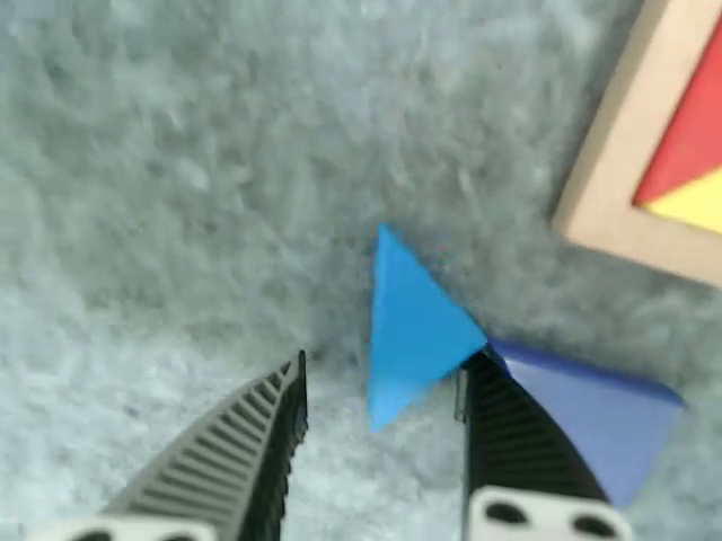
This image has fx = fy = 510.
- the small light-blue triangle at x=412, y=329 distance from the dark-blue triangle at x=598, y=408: 4.9 centimeters
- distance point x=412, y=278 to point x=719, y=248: 6.2 centimeters
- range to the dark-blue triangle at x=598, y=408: 11.8 centimeters
